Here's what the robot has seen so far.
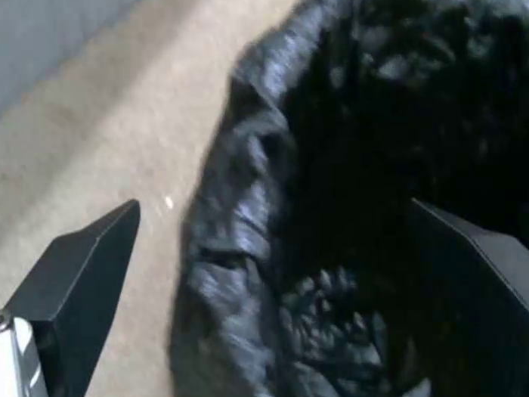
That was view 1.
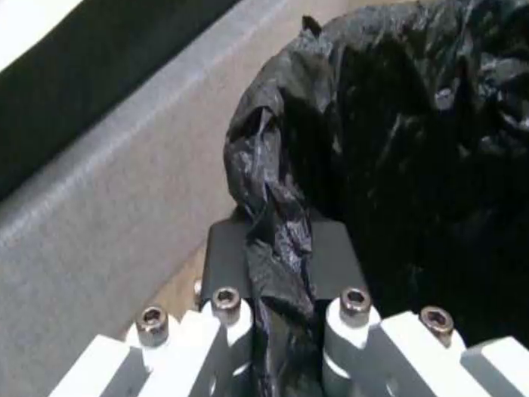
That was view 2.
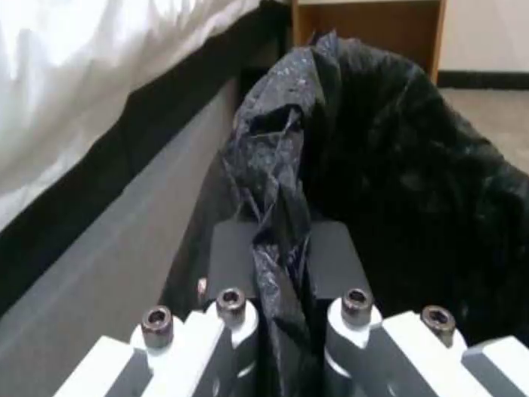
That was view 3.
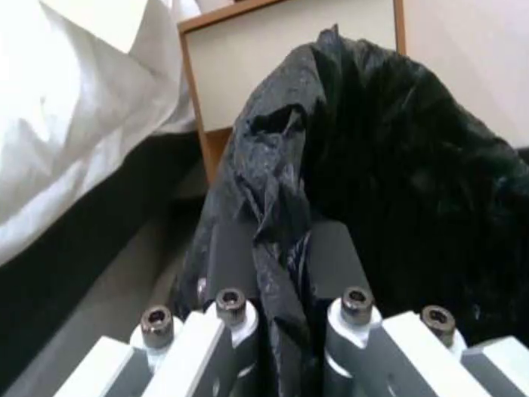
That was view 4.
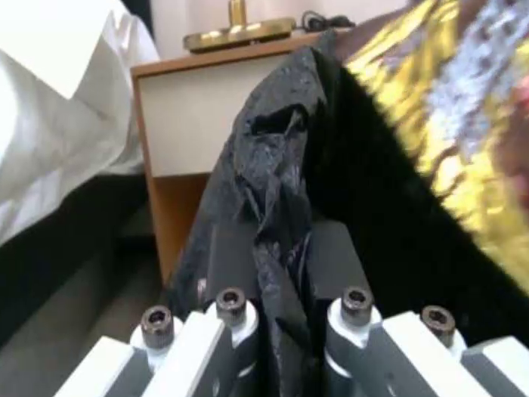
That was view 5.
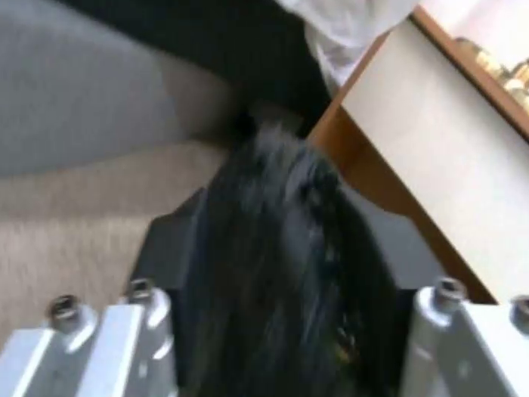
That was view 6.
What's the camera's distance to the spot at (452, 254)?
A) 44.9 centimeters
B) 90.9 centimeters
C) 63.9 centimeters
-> C) 63.9 centimeters
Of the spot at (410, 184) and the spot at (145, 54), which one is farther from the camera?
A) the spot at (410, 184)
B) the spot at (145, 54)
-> A) the spot at (410, 184)
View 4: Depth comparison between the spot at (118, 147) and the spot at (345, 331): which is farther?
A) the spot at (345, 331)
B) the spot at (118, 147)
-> B) the spot at (118, 147)
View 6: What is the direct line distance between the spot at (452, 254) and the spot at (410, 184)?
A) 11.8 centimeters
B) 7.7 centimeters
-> A) 11.8 centimeters
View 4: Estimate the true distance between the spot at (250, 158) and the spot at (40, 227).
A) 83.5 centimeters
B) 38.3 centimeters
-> B) 38.3 centimeters
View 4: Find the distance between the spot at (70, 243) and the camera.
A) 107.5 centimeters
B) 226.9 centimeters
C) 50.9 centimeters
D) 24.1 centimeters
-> C) 50.9 centimeters
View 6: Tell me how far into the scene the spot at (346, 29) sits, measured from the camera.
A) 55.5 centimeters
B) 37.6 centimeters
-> A) 55.5 centimeters
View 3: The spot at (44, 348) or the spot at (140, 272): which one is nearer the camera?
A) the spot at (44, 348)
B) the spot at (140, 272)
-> A) the spot at (44, 348)
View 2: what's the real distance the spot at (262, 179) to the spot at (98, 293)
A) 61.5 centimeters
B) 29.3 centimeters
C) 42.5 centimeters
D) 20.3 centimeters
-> B) 29.3 centimeters
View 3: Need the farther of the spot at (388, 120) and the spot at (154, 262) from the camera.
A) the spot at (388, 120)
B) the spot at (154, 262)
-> B) the spot at (154, 262)
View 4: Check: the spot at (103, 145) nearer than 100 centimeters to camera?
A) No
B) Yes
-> B) Yes
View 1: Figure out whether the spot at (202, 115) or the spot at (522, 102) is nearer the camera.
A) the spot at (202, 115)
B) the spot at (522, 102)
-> B) the spot at (522, 102)
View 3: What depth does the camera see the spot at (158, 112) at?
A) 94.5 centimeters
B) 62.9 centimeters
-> B) 62.9 centimeters
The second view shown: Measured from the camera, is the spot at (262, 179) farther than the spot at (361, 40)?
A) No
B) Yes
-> A) No
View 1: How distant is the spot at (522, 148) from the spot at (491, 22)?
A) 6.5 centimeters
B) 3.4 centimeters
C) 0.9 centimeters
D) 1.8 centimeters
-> A) 6.5 centimeters
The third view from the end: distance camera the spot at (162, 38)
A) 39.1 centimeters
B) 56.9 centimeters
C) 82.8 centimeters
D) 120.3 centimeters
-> B) 56.9 centimeters
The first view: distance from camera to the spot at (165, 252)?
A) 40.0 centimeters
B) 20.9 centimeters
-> A) 40.0 centimeters
